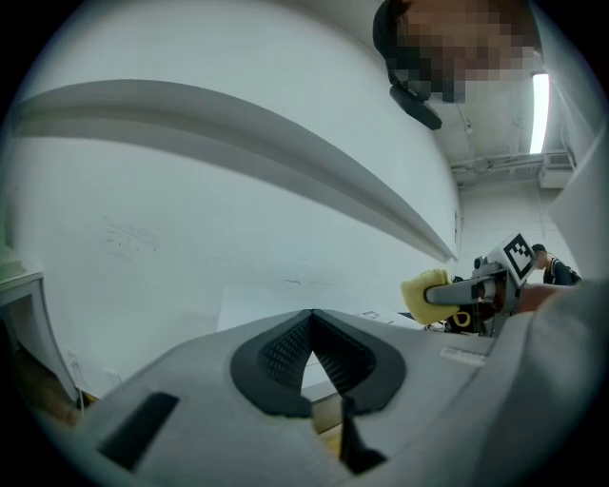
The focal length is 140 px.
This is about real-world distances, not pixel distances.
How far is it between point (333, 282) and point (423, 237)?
1.172 meters

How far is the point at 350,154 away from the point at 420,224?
87.3cm

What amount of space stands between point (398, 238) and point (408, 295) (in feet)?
2.921

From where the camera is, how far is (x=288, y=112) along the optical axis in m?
0.367

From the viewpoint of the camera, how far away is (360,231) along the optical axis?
72.8 centimetres

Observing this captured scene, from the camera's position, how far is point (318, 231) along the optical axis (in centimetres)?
60.7

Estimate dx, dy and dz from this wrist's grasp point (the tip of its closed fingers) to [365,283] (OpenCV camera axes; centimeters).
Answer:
(33.2, 18.5, 65.3)

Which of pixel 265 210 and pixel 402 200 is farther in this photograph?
pixel 402 200

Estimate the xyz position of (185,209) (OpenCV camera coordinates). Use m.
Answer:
(-0.388, -0.104, 0.376)

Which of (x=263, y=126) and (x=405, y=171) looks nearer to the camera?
(x=263, y=126)

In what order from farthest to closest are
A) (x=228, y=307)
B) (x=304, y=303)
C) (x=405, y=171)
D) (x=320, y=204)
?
1. (x=405, y=171)
2. (x=320, y=204)
3. (x=304, y=303)
4. (x=228, y=307)

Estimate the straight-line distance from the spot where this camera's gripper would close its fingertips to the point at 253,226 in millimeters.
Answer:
433

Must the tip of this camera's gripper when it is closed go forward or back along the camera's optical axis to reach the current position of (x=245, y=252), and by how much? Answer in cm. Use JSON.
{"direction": "forward", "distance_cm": 36.1}

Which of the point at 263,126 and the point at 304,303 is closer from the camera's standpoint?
the point at 304,303

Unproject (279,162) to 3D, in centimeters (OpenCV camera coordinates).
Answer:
(-10.4, -31.3, 51.5)

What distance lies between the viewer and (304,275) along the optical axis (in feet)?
1.896

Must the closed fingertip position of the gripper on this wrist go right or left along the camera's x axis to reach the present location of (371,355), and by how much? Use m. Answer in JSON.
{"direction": "right", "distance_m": 0.023}

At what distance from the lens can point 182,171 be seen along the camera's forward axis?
36.0cm

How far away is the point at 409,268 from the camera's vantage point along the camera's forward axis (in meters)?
1.035

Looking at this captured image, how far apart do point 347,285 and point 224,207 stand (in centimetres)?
64.5

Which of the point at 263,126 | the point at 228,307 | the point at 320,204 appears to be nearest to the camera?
the point at 228,307

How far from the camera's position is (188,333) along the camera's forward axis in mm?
372

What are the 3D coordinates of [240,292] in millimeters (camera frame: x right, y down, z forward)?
(-154, 119, 310)

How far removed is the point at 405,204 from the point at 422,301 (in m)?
0.767

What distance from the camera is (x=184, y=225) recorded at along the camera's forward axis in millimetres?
377

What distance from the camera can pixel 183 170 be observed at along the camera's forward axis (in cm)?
36.1

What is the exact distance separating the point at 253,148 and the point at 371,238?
72.7cm
